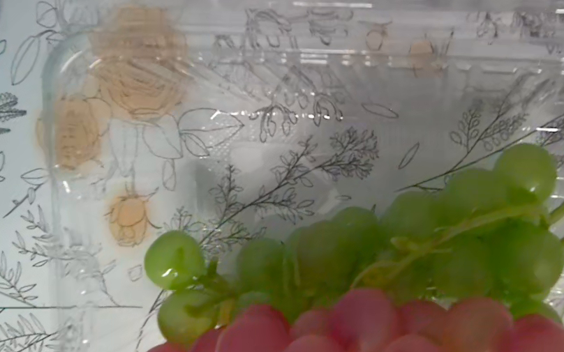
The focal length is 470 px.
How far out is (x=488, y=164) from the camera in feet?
0.515

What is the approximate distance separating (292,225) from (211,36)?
2.81 inches

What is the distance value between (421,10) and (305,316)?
0.347ft

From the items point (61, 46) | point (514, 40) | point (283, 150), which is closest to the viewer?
point (514, 40)

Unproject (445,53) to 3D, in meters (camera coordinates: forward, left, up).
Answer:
(0.161, -0.058, 0.040)

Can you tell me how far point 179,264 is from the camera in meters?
0.159

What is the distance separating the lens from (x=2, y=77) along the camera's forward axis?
21.7 cm

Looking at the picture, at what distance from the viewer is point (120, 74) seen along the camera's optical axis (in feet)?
0.659

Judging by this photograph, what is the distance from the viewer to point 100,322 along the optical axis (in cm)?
21.0

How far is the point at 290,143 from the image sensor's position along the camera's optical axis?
0.180 meters

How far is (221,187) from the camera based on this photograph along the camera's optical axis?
0.622ft

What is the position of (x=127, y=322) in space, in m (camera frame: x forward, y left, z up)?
(0.206, 0.062, -0.058)

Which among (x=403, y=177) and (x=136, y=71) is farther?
(x=136, y=71)

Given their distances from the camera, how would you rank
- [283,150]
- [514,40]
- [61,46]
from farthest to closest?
[61,46] → [283,150] → [514,40]

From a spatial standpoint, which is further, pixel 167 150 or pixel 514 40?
pixel 167 150

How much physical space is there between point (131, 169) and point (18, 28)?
2.64 inches

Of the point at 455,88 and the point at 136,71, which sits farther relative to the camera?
the point at 136,71

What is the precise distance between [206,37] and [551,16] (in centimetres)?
12.2

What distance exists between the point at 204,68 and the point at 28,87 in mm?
75

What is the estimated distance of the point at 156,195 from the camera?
7.82 inches

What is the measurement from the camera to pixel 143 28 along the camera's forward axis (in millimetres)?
197

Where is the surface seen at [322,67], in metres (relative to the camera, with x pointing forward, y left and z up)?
(0.175, -0.016, 0.036)

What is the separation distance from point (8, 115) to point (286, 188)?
0.389 feet
